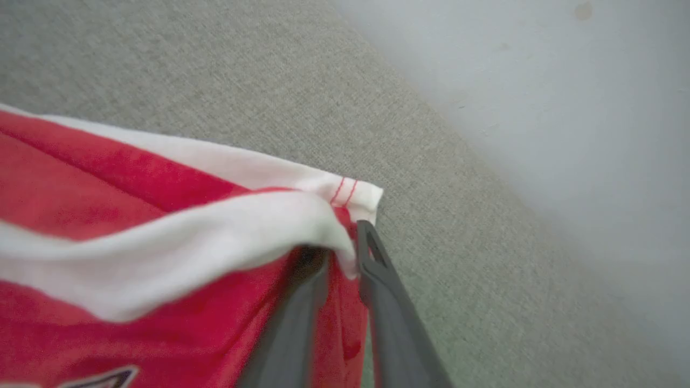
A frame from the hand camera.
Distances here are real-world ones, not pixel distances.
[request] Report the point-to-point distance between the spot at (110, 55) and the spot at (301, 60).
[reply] 2.8 inches
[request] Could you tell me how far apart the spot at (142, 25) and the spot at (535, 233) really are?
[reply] 7.2 inches
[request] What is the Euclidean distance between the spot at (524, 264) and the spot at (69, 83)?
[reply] 7.0 inches
